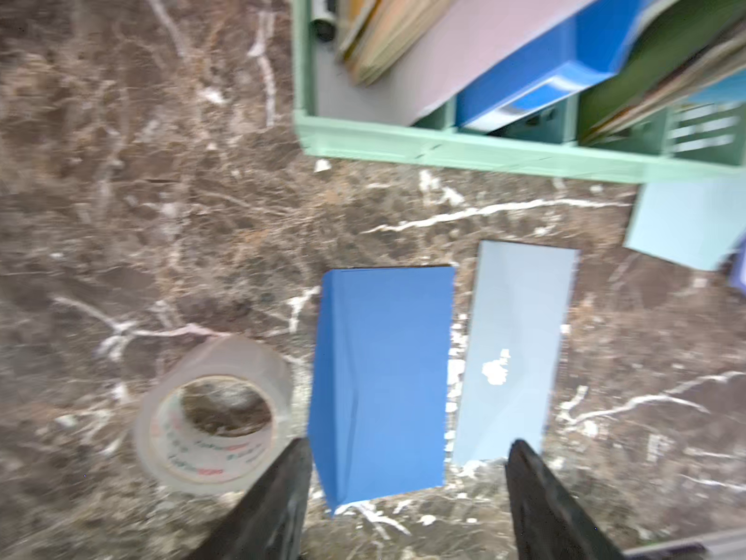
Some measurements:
Best lateral move for the gripper to clear the tape roll: right.
Horizontal side of the fingertips where the grey envelope at <514, 348> appears: right
Shifting the grey envelope at <514, 348> onto where the dark blue envelope at <384, 377> is means going, along the camera's axes, 132 mm to the left, 19 mm down and 30 mm back.
